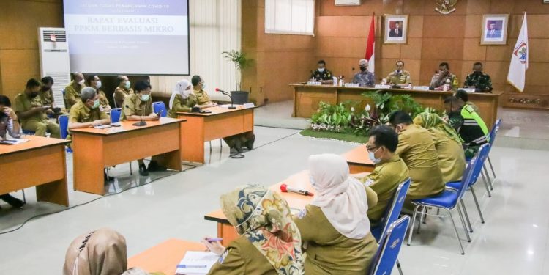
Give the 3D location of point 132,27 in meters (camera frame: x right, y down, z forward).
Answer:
(-2.73, -2.11, 9.41)

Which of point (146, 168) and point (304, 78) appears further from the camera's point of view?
point (304, 78)

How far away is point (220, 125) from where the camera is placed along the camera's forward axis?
6.98 m

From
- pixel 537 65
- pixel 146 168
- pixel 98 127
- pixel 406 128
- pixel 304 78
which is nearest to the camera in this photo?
pixel 406 128

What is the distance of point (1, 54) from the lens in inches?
356

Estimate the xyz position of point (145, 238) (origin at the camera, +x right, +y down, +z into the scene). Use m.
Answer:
(-1.10, 0.86, 4.17)

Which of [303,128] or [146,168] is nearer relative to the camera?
[146,168]

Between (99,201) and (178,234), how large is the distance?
1.29m

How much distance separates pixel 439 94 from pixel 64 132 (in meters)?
6.25

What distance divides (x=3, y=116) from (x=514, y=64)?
10.2 meters

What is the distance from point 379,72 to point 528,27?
362 cm

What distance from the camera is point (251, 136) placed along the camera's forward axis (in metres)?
7.75

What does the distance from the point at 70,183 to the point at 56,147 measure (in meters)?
1.09

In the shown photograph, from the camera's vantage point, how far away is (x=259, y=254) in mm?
1824

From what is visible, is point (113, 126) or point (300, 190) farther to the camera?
point (113, 126)

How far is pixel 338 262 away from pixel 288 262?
0.54 m

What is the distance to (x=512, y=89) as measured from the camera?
461 inches

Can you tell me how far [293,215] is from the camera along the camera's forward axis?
96.3 inches

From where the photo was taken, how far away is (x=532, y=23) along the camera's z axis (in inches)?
450

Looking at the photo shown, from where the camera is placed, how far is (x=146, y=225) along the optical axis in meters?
4.47

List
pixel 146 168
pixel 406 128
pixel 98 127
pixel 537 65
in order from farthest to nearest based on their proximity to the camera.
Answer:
pixel 537 65 > pixel 146 168 > pixel 98 127 > pixel 406 128

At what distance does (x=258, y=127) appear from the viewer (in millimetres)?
9961

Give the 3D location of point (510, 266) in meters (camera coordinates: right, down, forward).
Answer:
(1.82, 0.99, 3.77)
